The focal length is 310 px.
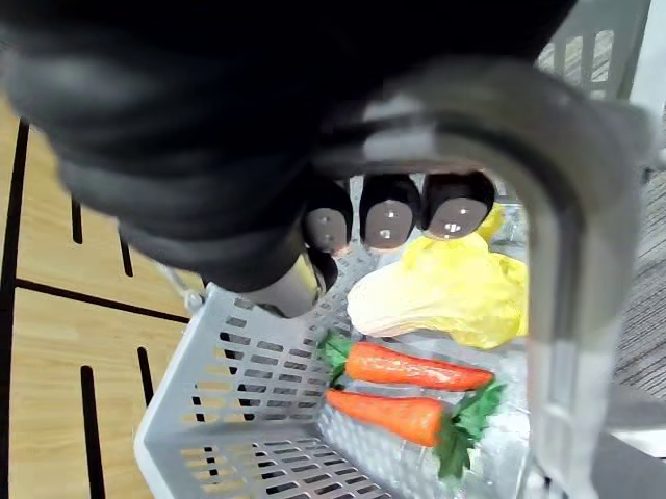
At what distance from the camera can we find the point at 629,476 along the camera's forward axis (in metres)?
0.116

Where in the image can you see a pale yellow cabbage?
(447, 296)

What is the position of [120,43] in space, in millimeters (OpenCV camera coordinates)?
(-26, -28, 39)

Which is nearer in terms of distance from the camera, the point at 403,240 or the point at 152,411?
the point at 403,240

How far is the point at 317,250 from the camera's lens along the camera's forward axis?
9.7 cm

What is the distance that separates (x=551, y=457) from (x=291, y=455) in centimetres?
25.6

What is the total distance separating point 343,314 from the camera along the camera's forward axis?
0.360 m

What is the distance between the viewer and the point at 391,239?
0.097 meters

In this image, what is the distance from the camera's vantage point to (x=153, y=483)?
214 mm

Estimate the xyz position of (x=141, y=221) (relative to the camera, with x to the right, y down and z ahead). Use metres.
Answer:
(-0.036, -0.008, 0.061)

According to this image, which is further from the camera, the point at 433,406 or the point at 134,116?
the point at 433,406

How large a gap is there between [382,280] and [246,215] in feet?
0.829

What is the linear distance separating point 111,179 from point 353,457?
0.335 meters

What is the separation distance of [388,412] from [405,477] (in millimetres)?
58

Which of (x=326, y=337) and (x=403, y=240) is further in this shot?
(x=326, y=337)

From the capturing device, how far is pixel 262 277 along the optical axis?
8.0cm

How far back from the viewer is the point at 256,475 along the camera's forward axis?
0.254m

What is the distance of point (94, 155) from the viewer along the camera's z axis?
0.163 ft
